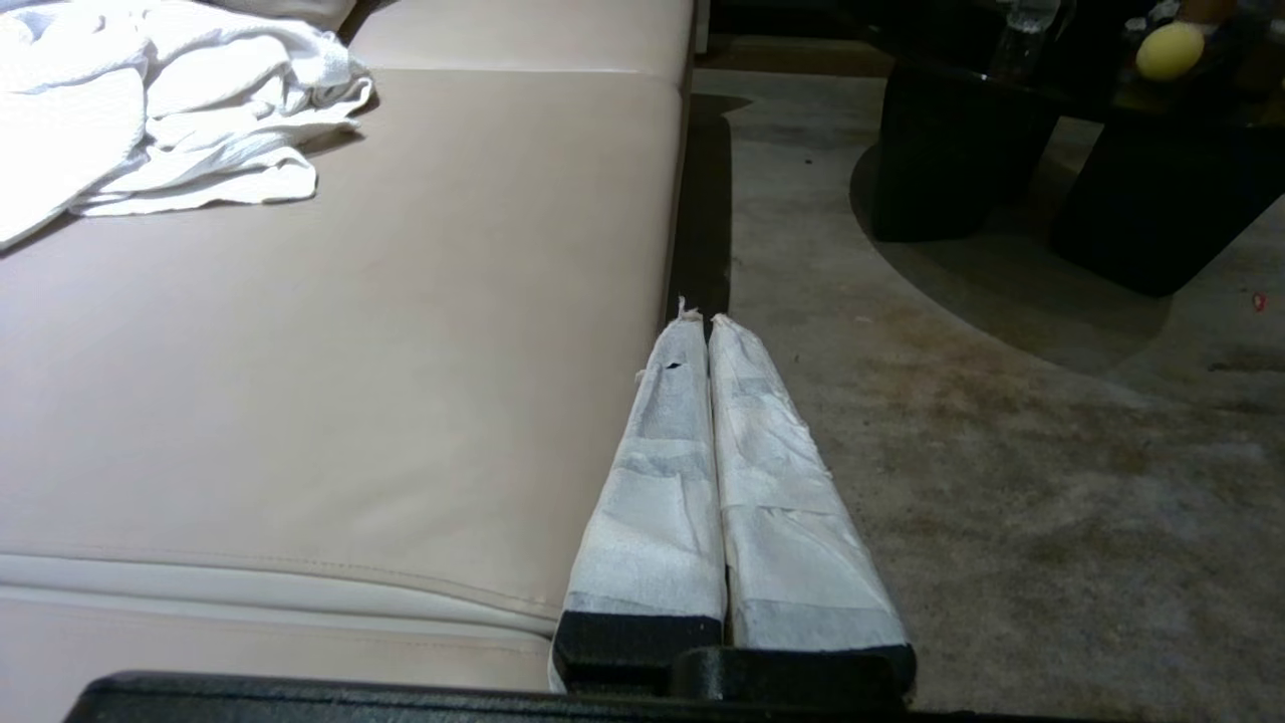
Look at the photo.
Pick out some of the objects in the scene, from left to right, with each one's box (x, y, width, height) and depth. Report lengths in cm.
1. beige leather sofa: [0, 0, 693, 723]; 40.8 cm
2. white cloth: [0, 0, 373, 249]; 63.1 cm
3. black coffee table: [850, 0, 435, 296]; 107.2 cm
4. yellow ball: [1136, 22, 69, 59]; 82.0 cm

